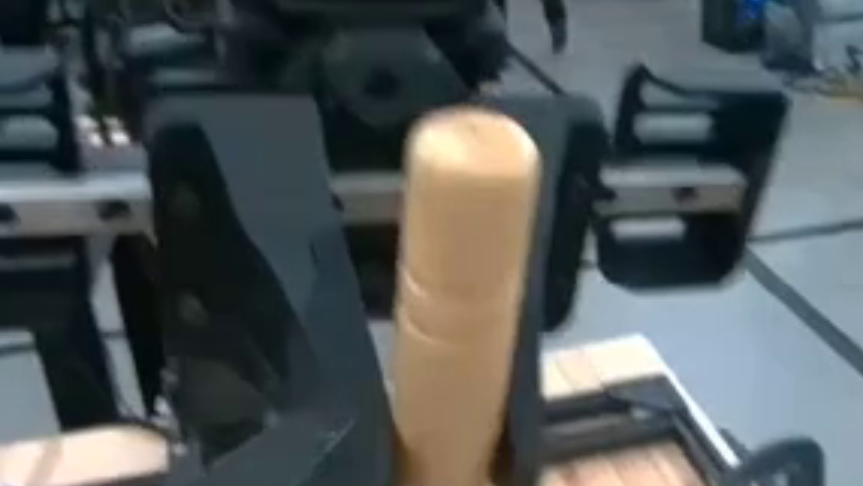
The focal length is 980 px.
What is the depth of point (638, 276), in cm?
24.8
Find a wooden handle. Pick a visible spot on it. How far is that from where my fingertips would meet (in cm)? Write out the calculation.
Where the fingertips would meet: pixel (639, 420), depth: about 10.9 cm
Wooden handle: pixel (469, 152), depth: about 12.1 cm
Ahead = object depth - fingertip depth = 12.1 - 10.9 = 1.2 cm
Right of the fingertips: about -2.0 cm
Down from the fingertips: about -3.1 cm
Total distance = sqrt(ahead^2 + right^2 + down^2) = sqrt(1.2^2 + (-2.0)^2 + (-3.1)^2) = 3.9 cm
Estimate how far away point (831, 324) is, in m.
2.795
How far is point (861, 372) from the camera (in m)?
2.559
